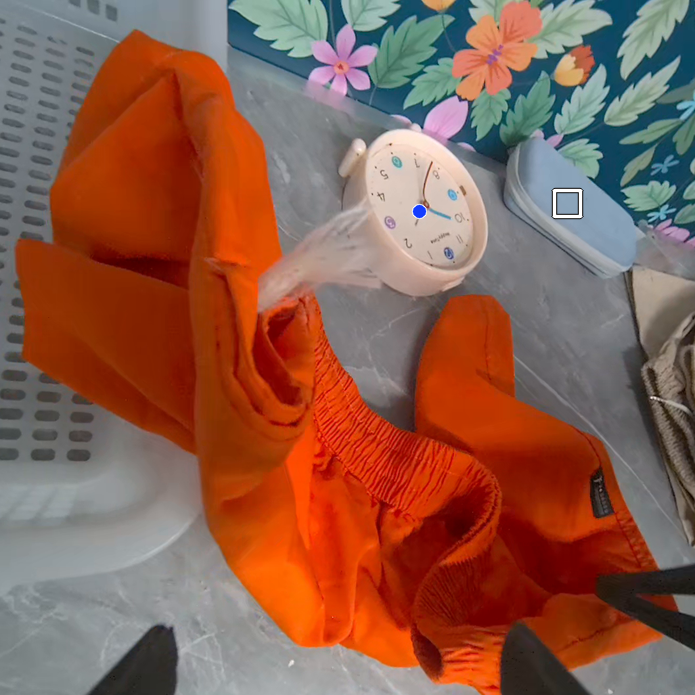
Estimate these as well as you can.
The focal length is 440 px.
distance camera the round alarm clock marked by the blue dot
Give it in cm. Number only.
36.3
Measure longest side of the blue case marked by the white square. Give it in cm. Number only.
18.0
